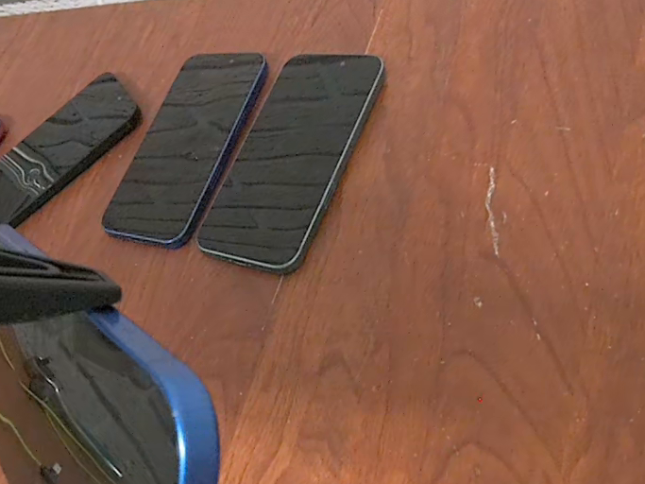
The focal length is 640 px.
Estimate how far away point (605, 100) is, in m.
0.322
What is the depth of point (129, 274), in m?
0.394
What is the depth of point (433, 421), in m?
0.278
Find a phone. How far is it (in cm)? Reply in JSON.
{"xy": [173, 177], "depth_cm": 41.1}
